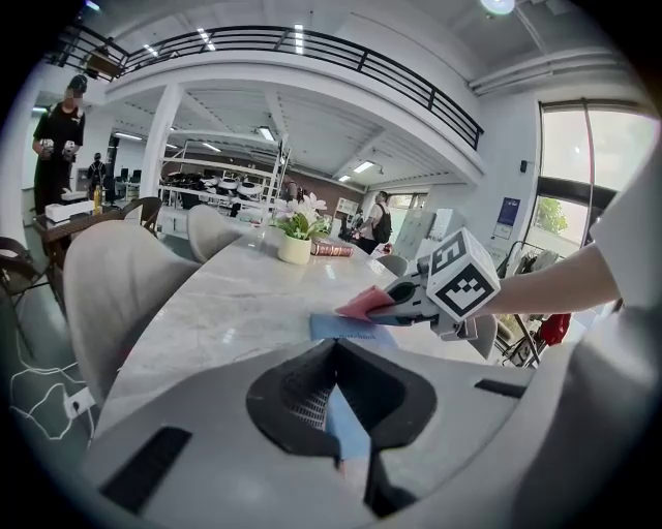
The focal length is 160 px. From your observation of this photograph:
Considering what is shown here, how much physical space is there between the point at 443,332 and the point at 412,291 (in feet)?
0.241

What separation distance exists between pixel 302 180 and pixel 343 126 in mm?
2510

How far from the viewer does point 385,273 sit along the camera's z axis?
0.691 metres

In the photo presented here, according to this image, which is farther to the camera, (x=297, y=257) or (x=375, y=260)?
(x=375, y=260)

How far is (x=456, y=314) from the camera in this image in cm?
15.2

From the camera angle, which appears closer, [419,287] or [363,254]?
[419,287]

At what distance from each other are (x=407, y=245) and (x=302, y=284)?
3.470 metres

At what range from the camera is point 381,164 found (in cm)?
374.0

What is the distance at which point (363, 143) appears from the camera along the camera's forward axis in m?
2.972

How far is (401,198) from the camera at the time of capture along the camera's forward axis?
4418mm

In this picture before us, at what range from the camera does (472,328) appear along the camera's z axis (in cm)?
16.4

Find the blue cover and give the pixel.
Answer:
(347, 426)

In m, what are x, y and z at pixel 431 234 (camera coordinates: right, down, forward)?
(1.980, -0.562, 2.795)

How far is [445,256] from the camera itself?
16.6 cm

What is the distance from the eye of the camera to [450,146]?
1.839 metres

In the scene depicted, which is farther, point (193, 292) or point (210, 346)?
point (193, 292)

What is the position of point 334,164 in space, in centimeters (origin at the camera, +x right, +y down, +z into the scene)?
(6.5, -324.2, 470.0)

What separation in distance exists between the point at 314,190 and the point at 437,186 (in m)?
3.601
